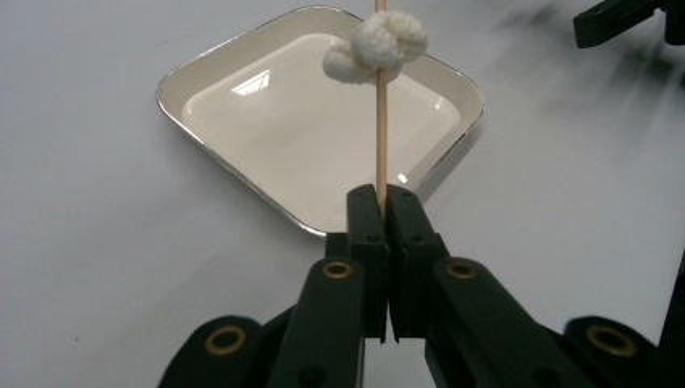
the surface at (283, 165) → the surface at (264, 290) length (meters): 0.069
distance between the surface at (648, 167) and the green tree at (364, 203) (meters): no green tree in view
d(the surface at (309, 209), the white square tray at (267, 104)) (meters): 0.080
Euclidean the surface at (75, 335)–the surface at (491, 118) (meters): 0.248
